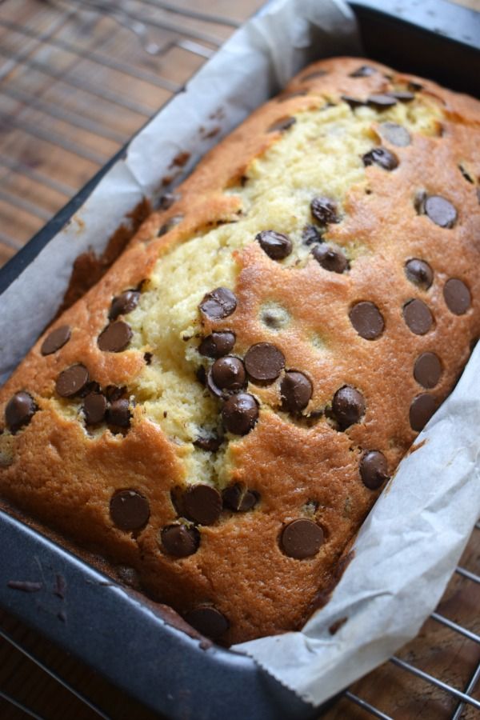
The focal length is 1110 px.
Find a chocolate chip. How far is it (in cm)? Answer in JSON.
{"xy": [302, 539], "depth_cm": 25.1}
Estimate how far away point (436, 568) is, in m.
0.232
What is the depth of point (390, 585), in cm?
23.0
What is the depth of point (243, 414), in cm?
25.2
